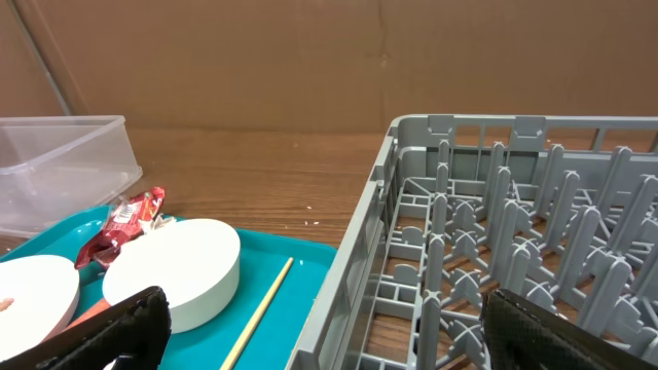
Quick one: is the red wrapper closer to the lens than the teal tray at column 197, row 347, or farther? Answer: farther
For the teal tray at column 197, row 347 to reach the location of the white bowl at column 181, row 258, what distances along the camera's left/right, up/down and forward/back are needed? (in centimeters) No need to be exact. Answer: left: 3, up: 7, forward: 3
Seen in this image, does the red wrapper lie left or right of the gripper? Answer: left
